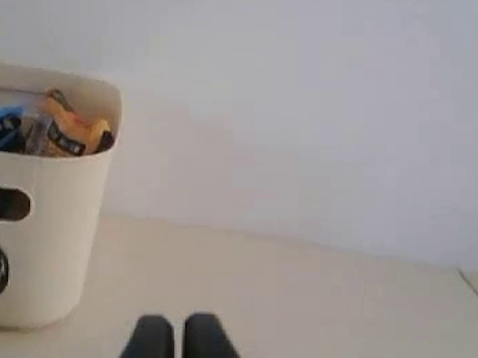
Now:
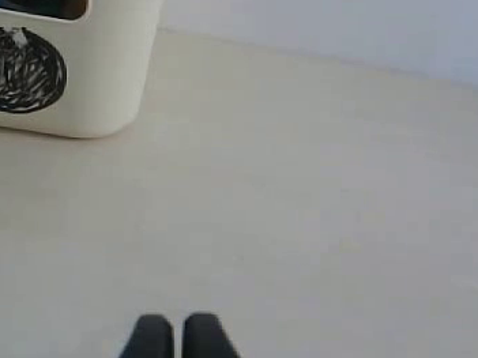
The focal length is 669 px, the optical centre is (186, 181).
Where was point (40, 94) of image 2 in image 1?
out of view
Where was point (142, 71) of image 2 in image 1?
[83, 262]
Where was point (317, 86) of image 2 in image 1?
[252, 263]
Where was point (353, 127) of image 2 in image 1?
[287, 303]
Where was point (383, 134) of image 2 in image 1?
[315, 309]
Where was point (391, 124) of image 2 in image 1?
[322, 298]
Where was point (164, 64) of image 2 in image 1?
[105, 248]
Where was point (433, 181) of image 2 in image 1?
[365, 356]
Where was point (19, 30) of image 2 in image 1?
out of view
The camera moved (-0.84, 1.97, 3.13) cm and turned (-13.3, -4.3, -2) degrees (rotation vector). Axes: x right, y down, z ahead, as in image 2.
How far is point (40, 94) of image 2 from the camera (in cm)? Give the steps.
Match in image 1: out of view, so can't triangulate
Depth by eye ≈ 45.4 cm
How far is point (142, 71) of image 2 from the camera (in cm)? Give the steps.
Match in image 1: (83, 262)
Lens distortion: small
Corrected for the turn = (83, 262) rotated by (13.3, 4.3, 2) degrees = (134, 103)
Shift in y = 103 - 71 = 32 px
Pixels from centre = 103 - 181 = -78 px
Depth = (focal length * move down - pixels from centre * move ahead) / shift = (669 * 1.97 - (-78) * 3.13) / 32 = (1317.93 - (-244.14)) / 32 = 1562.07 / 32 = 48.8 cm
